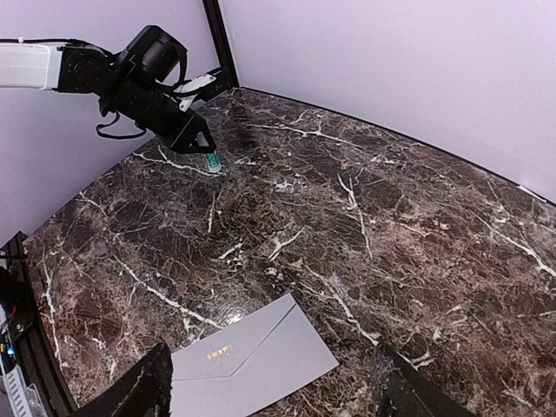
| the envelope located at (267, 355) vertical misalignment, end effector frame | 19 cm down |
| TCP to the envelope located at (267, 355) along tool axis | 14 cm |
